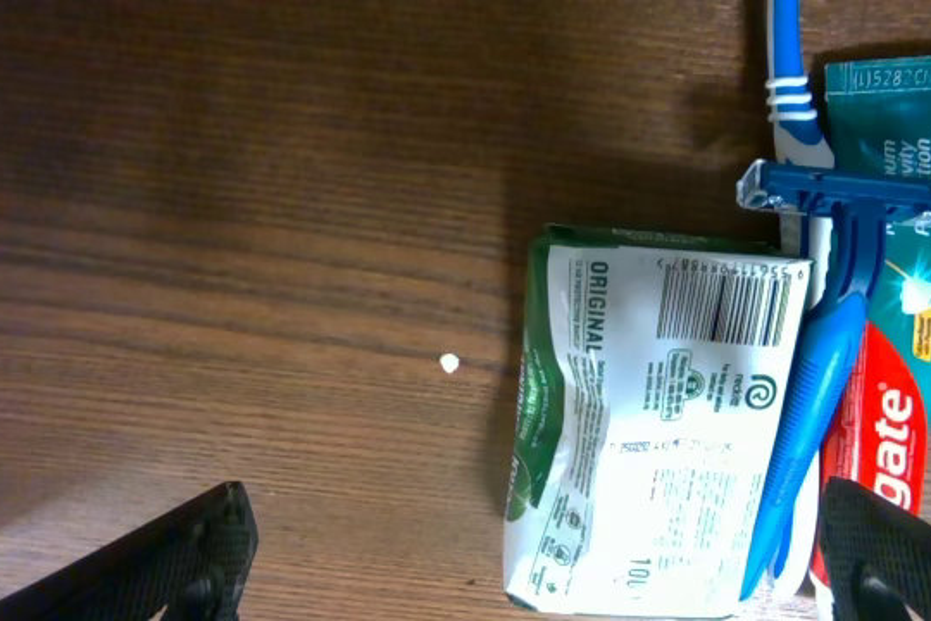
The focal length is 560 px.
### Splitting the image down the middle and listing items per half, on which half's list, left or right, does the blue razor seen at <862, 200> not appear?
[A] left
[B] right
A

### Is a left pan the correct fix for the toothpaste tube seen at <909, 104> being off-centre?
[A] no
[B] yes
A

